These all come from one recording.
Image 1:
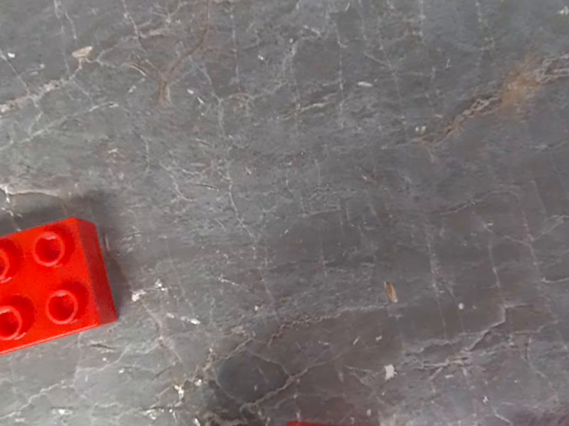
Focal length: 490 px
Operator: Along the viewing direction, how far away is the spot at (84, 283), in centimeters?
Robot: ~14.3 cm.
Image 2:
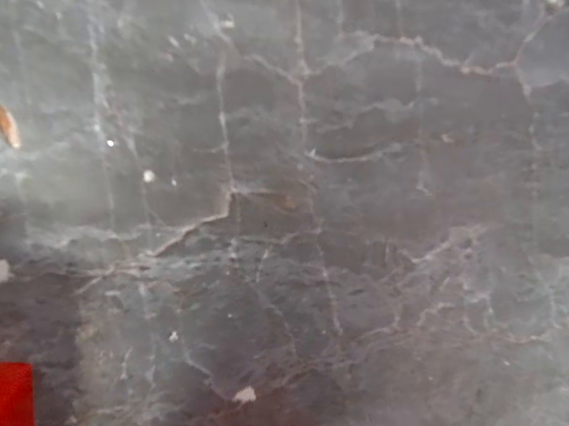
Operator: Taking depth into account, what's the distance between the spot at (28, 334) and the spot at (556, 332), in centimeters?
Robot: ~11.3 cm.
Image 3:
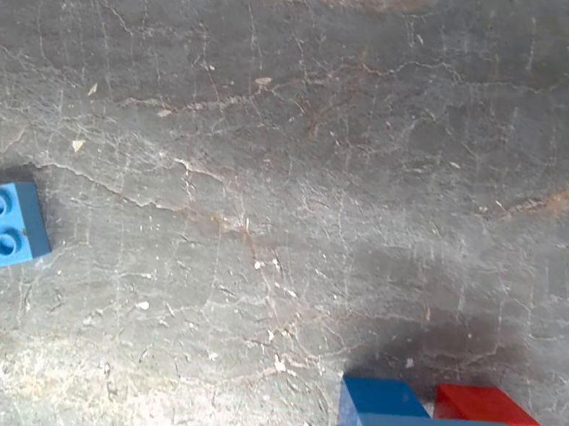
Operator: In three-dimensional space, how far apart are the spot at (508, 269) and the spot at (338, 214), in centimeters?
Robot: ~8.8 cm.
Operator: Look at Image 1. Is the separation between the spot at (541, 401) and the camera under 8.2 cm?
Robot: Nope.
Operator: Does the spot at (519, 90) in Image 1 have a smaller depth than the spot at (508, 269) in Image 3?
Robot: Yep.
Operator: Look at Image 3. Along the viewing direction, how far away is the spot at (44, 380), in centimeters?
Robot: ~23.2 cm.
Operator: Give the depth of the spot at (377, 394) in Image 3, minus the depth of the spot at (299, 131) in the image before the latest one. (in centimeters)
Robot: 13.0 cm.
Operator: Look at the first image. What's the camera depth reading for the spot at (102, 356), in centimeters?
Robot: ~15.9 cm.
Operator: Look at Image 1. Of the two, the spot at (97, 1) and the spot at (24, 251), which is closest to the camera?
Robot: The spot at (24, 251).
